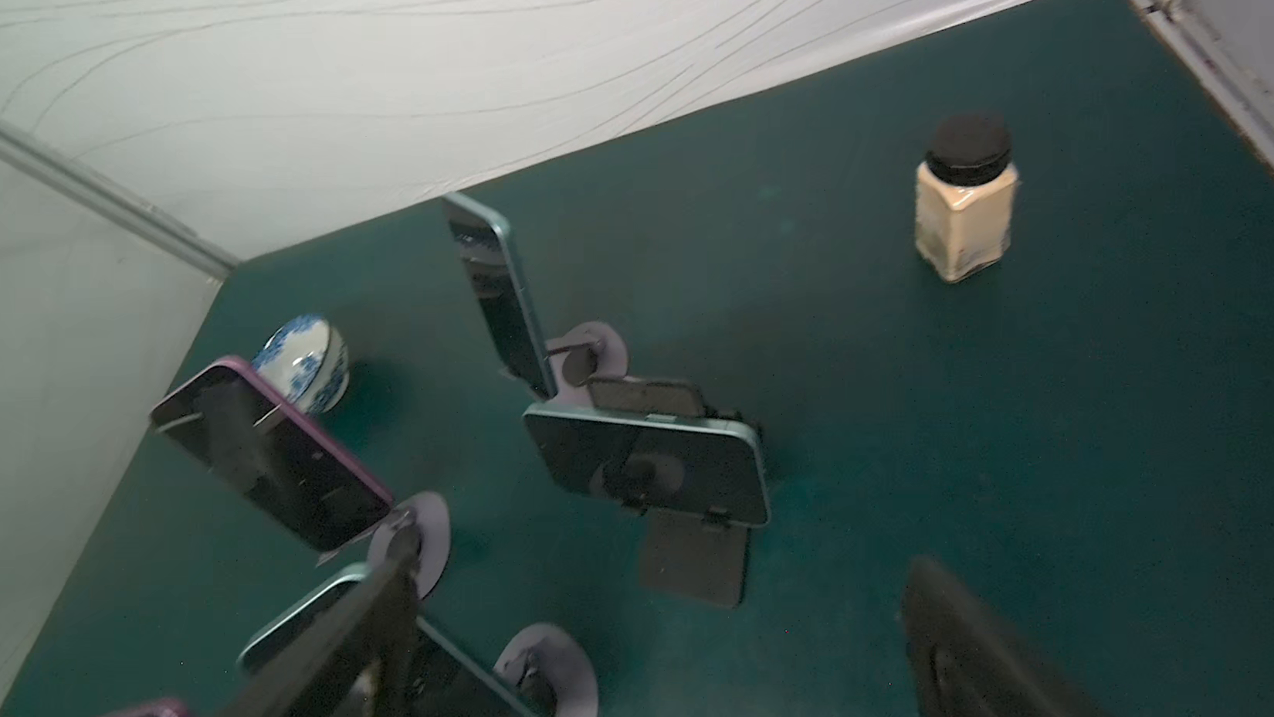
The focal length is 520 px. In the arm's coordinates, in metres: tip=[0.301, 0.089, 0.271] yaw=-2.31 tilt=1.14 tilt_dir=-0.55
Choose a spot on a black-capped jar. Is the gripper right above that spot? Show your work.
Black-capped jar: pixel (963, 205)
Going straight down, the gripper lands at: (832, 660)
Error right in the picture ≈ 0.123 m
Error up in the picture ≈ 0.199 m
Picture right, in the arm's axes = (cos(yaw), sin(yaw)) = (cos(-2.31), sin(-2.31)) = (-0.674, -0.739)
Picture up, in the arm's axes = (-sin(yaw), cos(yaw)) = (0.739, -0.674)
Move = error right * picture right + error up * picture up = 0.123 * (-0.674, -0.739) + 0.199 * (0.739, -0.674) = (0.064, -0.225) m
Target = tip + move = (0.301, 0.089) + (0.064, -0.225) = (0.365, -0.136) m
Length of the move = sqrt(0.064^2 + (-0.225)^2) = 0.234 m
Lined up (within 0.02 m)? 0.234 >= 0.02, so no
